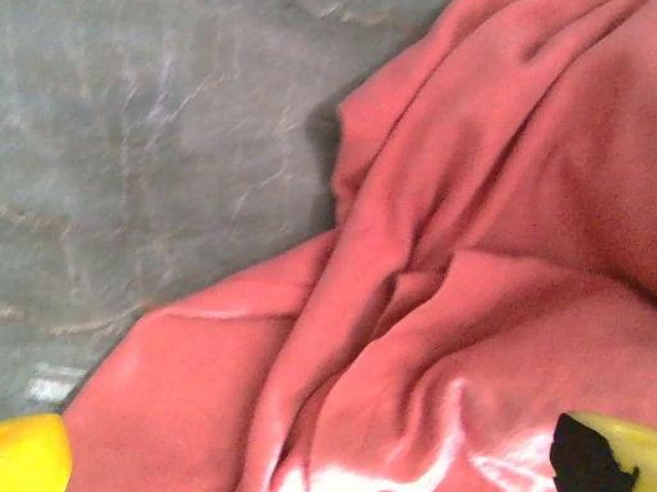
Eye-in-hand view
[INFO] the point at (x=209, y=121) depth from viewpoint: 14 centimetres
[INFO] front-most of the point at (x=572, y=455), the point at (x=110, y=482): The point at (x=572, y=455)
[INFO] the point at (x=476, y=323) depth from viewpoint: 15 centimetres
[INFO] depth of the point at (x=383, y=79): 14 centimetres
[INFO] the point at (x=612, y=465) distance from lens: 8 centimetres
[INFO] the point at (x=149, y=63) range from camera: 13 centimetres
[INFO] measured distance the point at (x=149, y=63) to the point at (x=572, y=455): 13 centimetres
